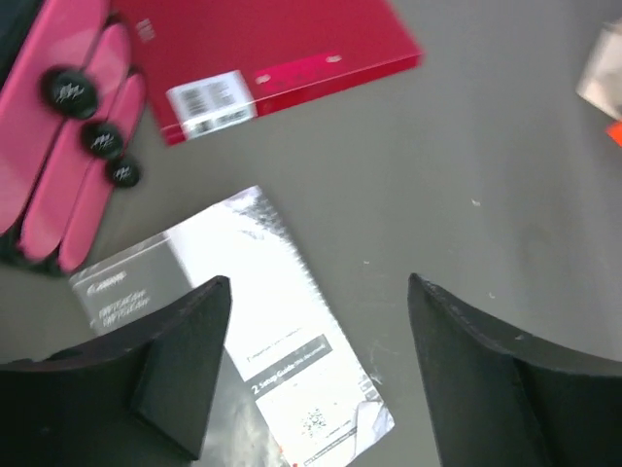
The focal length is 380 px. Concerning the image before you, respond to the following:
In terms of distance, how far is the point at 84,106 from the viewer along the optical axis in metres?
0.214

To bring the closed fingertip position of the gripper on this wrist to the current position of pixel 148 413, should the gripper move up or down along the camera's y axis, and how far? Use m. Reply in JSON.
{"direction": "down", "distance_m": 0.020}

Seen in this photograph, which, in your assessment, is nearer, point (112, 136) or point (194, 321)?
point (194, 321)

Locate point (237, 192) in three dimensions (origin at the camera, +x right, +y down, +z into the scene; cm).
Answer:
(-7.8, -4.2, 37.9)

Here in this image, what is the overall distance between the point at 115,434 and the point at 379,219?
0.357 m

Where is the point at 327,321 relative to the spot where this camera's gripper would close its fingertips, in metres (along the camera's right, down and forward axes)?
(0.009, 0.062, 0.203)

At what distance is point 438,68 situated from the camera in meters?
0.476

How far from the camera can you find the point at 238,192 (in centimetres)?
37.9

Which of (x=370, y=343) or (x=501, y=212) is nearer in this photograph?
(x=370, y=343)

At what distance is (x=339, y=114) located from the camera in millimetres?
427

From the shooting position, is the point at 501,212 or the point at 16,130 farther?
the point at 501,212

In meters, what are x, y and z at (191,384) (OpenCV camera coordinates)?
(-0.035, 0.043, 0.107)

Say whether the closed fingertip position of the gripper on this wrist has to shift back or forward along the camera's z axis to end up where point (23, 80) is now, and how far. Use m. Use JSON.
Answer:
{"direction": "forward", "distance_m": 0.040}

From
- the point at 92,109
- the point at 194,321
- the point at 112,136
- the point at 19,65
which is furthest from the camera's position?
the point at 112,136

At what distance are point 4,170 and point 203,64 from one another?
25.1 centimetres

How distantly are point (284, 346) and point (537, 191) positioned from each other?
1.185ft

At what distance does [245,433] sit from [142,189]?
0.239 meters

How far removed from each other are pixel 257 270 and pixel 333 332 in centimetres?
9.1

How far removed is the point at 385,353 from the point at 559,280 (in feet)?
0.772

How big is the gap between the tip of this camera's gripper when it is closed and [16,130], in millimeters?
176

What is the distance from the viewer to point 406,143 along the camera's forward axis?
0.438m

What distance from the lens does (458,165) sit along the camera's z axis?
44.7cm

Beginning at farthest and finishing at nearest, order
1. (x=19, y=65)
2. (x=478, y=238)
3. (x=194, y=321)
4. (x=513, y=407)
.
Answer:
(x=478, y=238)
(x=19, y=65)
(x=194, y=321)
(x=513, y=407)

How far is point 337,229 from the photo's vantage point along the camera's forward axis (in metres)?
0.394

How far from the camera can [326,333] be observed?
13.81 inches

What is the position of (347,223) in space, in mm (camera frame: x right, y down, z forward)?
(33, -11, 398)

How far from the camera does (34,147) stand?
0.692 ft
